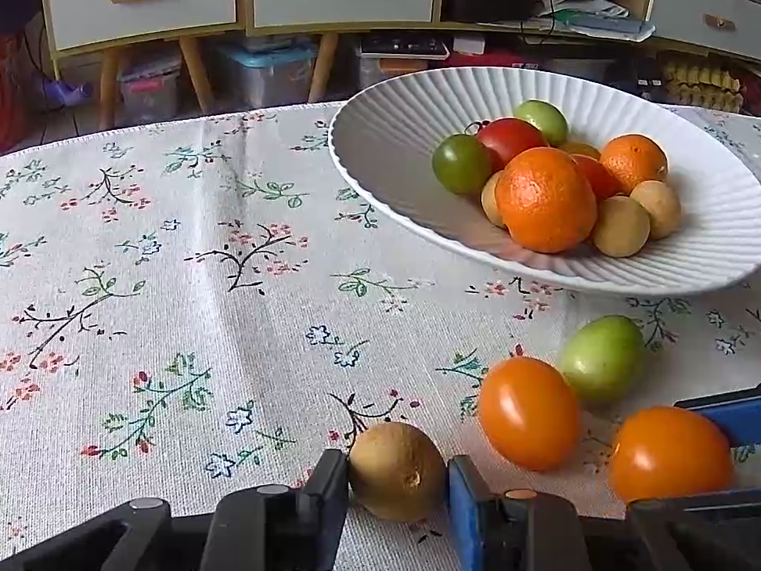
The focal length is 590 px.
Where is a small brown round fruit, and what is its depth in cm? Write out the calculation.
Location: (396, 471)
Edge pixels: (397, 421), (397, 522)
Size in the image = 522 - 421 = 101 px
True size: about 2.7 cm
Distance from the camera = focal length * true size / size in the image = 590 * 2.7 / 101 = 15.8 cm
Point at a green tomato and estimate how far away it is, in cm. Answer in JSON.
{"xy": [602, 357], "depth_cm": 18.2}
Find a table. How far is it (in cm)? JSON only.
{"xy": [101, 283], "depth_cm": 22.2}
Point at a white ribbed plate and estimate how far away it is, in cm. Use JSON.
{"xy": [712, 243], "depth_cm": 21.9}
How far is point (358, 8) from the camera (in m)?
0.996
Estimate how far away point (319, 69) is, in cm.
109.7
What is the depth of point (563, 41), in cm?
116.0
